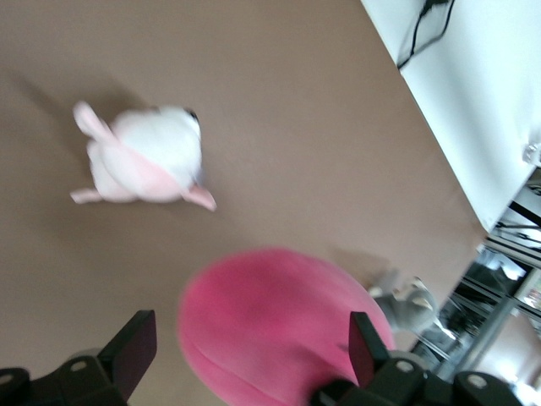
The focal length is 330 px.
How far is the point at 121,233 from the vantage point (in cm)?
49.5

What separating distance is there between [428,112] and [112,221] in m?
0.707

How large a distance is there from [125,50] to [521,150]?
117.5 cm

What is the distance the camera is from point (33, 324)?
1.550 feet

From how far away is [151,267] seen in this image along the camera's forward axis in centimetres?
53.8

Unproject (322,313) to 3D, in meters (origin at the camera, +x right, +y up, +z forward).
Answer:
(0.030, -0.065, 0.199)

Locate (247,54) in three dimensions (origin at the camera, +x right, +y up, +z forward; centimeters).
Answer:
(-4.0, 23.5, 50.5)

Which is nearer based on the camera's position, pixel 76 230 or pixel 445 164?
pixel 76 230

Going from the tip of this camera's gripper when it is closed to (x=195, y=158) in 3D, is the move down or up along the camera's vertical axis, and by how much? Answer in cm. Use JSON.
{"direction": "up", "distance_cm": 11.7}

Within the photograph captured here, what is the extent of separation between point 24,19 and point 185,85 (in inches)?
7.47

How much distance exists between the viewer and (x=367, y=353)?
119 millimetres

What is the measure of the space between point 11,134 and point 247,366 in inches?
15.98

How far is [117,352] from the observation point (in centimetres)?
11.5

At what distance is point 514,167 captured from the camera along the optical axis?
1.062 metres

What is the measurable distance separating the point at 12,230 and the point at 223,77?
1.174 feet

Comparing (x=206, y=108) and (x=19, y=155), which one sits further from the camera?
(x=206, y=108)

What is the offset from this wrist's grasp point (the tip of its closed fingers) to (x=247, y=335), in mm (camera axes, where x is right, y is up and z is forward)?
(-5, -13, 28)

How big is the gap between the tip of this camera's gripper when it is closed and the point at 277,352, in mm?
34

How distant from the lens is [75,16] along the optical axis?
1.264ft

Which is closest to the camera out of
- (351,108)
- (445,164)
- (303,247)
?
(351,108)

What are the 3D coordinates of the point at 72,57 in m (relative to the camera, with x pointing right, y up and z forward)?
(-0.245, 0.182, 0.397)

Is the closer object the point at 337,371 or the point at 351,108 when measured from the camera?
the point at 337,371

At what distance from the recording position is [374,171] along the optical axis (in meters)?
0.735

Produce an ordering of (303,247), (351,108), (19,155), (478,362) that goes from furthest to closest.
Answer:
(478,362) → (303,247) → (351,108) → (19,155)

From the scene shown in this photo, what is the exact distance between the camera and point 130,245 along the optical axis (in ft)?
1.669

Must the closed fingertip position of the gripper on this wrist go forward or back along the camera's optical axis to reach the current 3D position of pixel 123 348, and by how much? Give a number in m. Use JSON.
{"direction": "back", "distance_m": 0.046}

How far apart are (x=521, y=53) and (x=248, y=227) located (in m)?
0.885
